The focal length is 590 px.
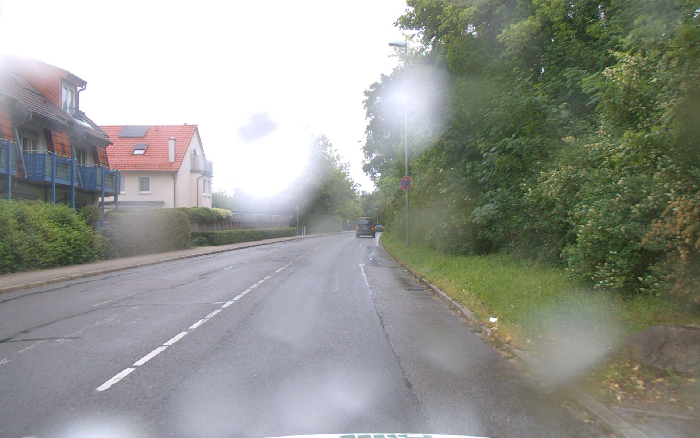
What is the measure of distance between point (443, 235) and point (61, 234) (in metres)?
12.8

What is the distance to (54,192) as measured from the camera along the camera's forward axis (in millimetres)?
24646

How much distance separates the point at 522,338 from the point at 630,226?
261 centimetres

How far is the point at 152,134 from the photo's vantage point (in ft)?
174

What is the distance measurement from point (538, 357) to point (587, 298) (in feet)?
7.35

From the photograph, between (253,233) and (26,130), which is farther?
(253,233)

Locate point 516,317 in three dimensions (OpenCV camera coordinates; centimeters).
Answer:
(222, 133, 814)

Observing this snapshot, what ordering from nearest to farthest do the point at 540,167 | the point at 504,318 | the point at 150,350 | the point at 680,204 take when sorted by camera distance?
the point at 150,350 → the point at 680,204 → the point at 504,318 → the point at 540,167

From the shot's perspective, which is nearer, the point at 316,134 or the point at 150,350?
the point at 150,350

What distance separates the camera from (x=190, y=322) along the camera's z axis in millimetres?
8608

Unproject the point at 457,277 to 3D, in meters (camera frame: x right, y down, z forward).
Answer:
(2.19, 1.29, 12.74)

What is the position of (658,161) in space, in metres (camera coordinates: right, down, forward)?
(4.64, -0.78, 9.00)

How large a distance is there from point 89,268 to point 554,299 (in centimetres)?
1625

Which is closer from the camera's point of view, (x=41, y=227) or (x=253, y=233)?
(x=41, y=227)

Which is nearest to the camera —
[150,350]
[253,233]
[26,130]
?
[150,350]

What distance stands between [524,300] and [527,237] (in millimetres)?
5519

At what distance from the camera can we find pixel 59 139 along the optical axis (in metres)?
27.8

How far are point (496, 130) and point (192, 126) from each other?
42.5 metres

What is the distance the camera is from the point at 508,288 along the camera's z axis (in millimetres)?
9965

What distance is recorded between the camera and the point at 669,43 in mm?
6817

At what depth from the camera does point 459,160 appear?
19.1m

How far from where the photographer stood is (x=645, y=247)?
27.8 feet

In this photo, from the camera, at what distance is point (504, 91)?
16560 millimetres
